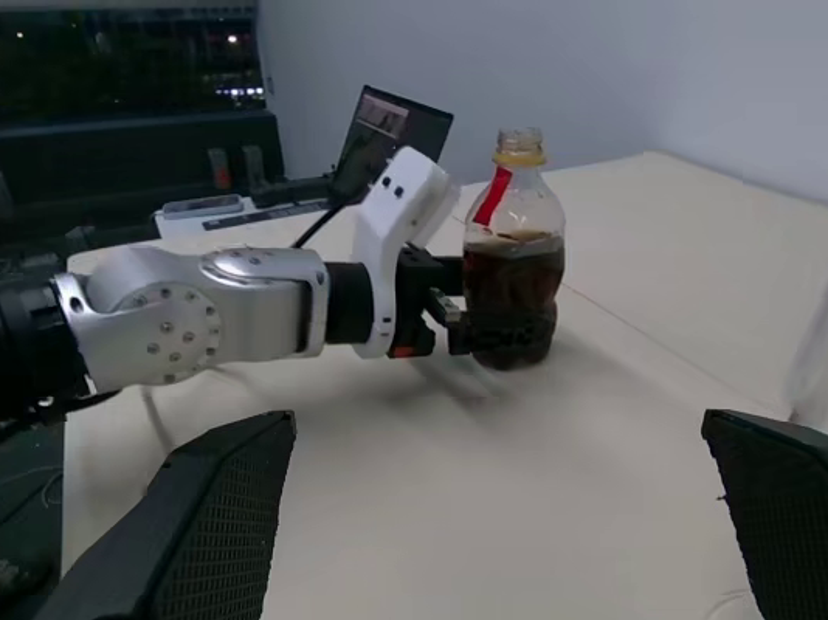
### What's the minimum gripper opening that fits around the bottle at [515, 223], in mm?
Just about 60mm.

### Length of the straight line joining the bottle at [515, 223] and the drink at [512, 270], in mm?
I'd say 27mm.

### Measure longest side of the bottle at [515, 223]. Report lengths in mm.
It's about 147mm long.

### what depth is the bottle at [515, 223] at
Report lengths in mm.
Maybe 358mm.

